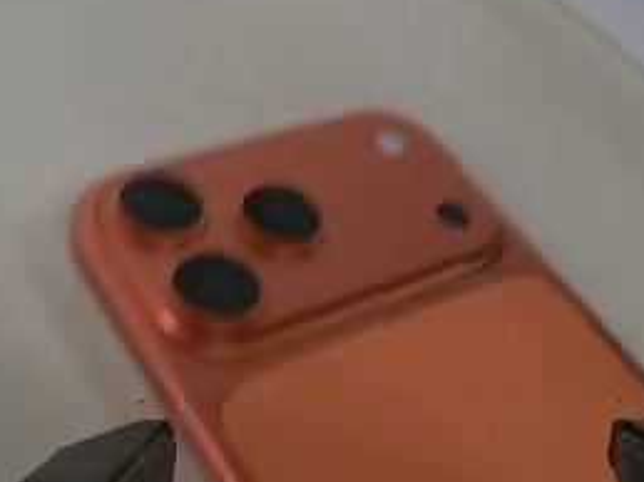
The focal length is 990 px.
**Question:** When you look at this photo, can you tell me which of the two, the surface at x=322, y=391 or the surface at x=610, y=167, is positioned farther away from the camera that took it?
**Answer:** The surface at x=610, y=167

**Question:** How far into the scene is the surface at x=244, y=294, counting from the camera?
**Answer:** About 16.1 cm

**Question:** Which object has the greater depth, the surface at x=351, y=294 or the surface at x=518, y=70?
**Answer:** The surface at x=518, y=70

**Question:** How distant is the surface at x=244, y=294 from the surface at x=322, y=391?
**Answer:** About 2.1 cm

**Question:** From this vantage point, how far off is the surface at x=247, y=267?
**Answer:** About 16.5 cm

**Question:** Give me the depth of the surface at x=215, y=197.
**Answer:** About 17.6 cm

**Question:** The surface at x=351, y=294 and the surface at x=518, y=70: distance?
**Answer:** About 10.1 cm

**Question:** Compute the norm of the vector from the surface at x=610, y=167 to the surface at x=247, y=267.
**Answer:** About 10.0 cm

